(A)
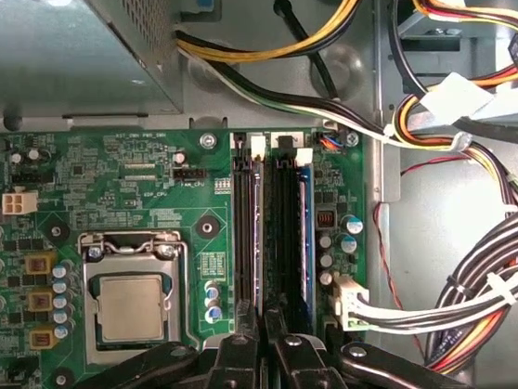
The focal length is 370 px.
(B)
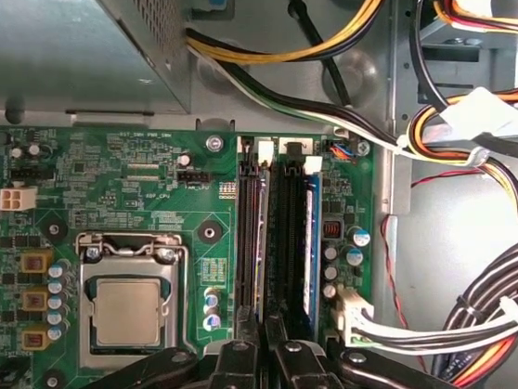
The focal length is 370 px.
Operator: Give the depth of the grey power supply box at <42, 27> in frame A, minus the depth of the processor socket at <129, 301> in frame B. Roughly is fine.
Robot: -105mm
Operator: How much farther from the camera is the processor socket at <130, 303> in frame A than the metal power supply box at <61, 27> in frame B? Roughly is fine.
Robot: 113mm
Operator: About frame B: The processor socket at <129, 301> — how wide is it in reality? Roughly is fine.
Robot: 32mm
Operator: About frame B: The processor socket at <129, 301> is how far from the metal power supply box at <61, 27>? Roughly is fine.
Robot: 140mm
